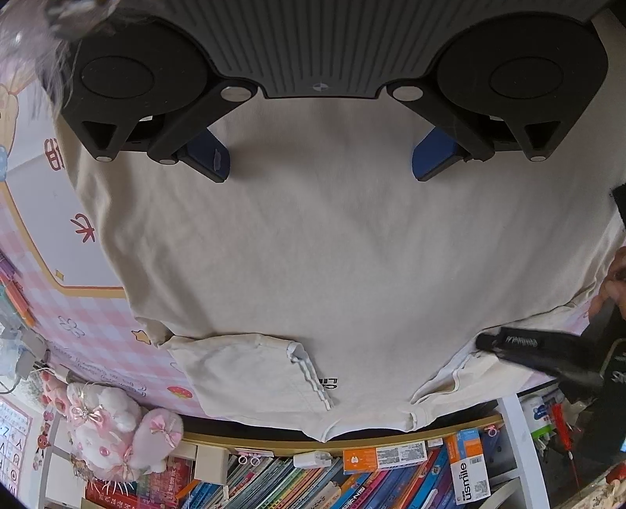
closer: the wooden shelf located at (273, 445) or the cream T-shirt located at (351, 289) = the cream T-shirt
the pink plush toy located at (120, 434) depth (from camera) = 0.30m
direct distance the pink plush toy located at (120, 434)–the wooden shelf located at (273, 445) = 0.25m
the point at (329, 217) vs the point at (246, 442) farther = the point at (246, 442)
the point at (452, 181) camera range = 0.16m
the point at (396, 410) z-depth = 0.38m
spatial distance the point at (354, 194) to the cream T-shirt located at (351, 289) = 0.08m
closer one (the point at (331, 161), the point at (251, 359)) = the point at (331, 161)
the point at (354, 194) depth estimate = 0.16m
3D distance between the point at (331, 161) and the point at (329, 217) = 0.04m
